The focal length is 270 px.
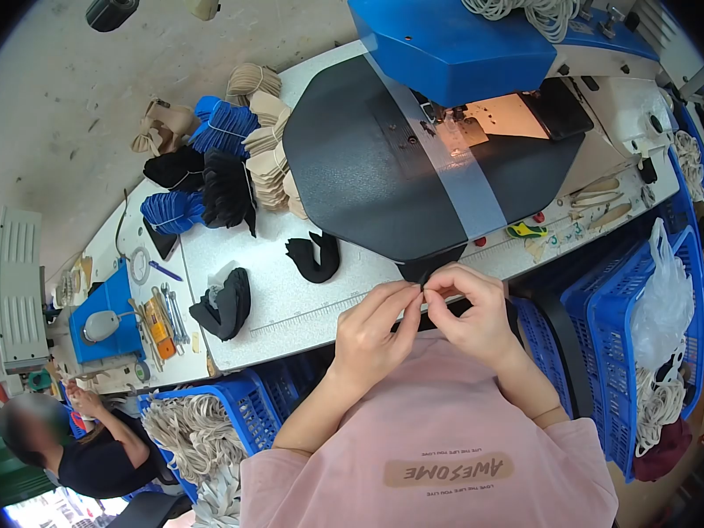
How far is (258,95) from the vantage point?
14.52 inches

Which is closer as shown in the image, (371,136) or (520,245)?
(371,136)

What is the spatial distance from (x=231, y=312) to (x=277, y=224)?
0.535ft

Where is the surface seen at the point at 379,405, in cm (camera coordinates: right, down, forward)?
(3.2, 16.4, 28.3)

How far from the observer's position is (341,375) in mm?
257

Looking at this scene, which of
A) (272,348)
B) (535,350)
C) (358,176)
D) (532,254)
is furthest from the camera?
(535,350)

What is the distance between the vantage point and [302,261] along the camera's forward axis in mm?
412

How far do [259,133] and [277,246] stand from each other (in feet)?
0.624

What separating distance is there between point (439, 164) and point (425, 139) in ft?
0.089

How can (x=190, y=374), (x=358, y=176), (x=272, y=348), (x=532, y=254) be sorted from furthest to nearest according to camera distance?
(x=190, y=374), (x=272, y=348), (x=532, y=254), (x=358, y=176)

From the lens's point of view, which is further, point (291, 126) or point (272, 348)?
point (272, 348)

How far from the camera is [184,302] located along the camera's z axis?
0.495 m

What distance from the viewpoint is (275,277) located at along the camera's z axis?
0.436 meters

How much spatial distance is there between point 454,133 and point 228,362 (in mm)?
509

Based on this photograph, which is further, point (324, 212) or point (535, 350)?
point (535, 350)

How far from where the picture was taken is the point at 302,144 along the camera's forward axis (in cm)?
24.1

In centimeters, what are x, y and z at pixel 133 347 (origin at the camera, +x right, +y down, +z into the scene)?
(-60.1, 22.1, 53.5)

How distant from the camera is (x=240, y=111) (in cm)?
39.6

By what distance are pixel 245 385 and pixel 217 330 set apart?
0.231 meters

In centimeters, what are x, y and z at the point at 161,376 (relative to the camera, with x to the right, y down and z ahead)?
(-47.4, 27.6, 50.5)

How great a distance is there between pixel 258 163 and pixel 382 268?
0.785 ft

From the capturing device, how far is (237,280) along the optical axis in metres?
0.424

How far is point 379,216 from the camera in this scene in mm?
223
